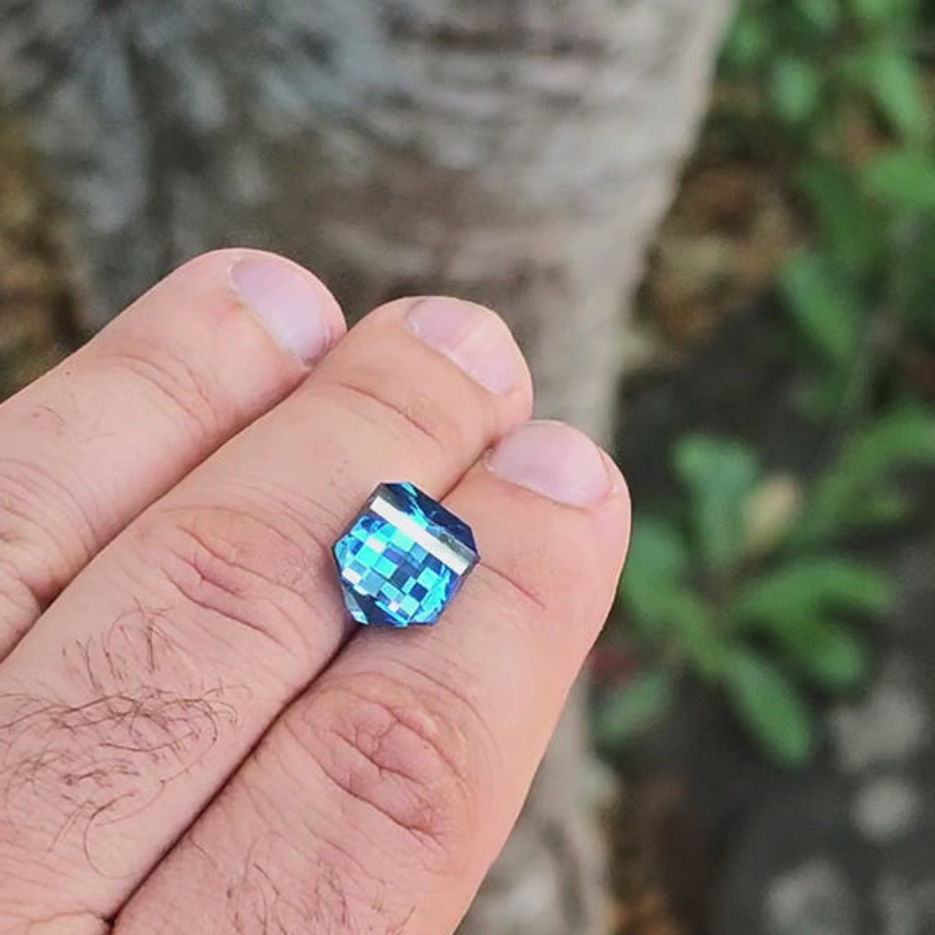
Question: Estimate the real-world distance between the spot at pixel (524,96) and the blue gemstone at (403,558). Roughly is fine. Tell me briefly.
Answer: Best guess: 7 centimeters.

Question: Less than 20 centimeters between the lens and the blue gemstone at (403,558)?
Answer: No.

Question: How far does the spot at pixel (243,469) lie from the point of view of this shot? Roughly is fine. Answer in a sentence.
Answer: The spot at pixel (243,469) sits about 25 centimeters away.

